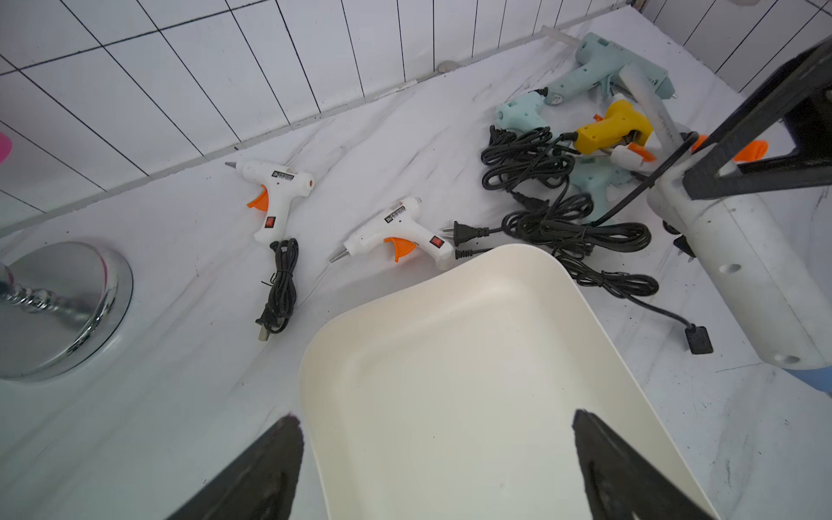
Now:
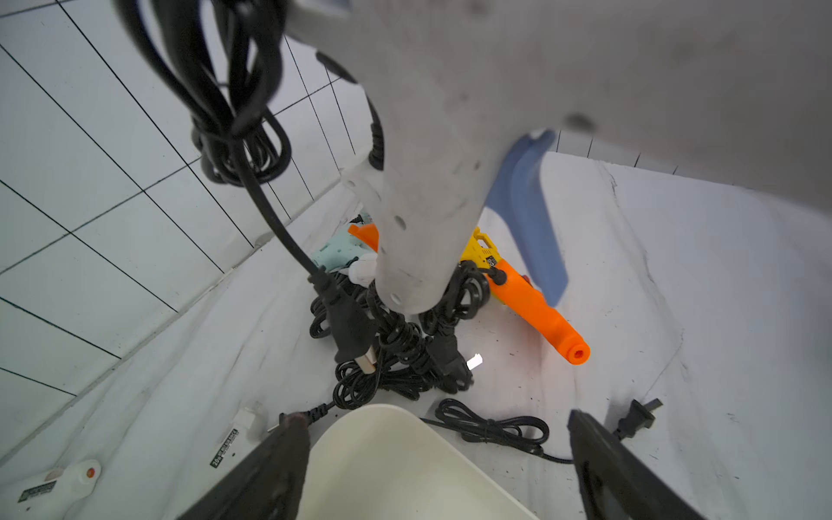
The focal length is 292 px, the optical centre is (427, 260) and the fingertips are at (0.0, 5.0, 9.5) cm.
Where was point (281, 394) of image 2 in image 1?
[439, 204]
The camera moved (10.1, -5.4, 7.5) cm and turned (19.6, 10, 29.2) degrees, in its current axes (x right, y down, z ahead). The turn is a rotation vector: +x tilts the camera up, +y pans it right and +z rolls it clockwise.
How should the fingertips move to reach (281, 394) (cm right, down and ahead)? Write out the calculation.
Match in image 1: (439, 204)
Lens distortion: small
With the camera's turn undone = (439, 204) rotated by (-19.6, -10, -29.2) degrees = (386, 315)
Disparity in x = 386 − 281 = 105 px
Pixels from centre = 386 − 427 = -41 px
Depth = (focal length × move right − pixels from centre × move ahead) / disparity = (292 × 10.1 − (-41) × 7.5) / 105 = (2949.2 − (-307.5)) / 105 = 3256.7 / 105 = 31.0 cm
Right of the camera ≈ -15.6 cm
Down from the camera ≈ 13.3 cm
From the fingertips = (right, down, depth) − fingertips = (-15.6, 13.3, 31.0) − (0.0, 5.0, 9.5) = (-15.6, 8.3, 21.5) cm
Between the fingers? no
